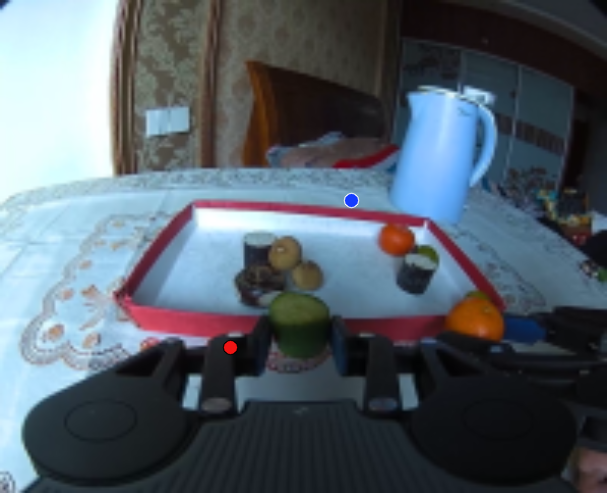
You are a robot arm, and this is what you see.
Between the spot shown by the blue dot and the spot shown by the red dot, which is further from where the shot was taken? spot shown by the blue dot
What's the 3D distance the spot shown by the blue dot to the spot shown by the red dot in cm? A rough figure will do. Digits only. 43
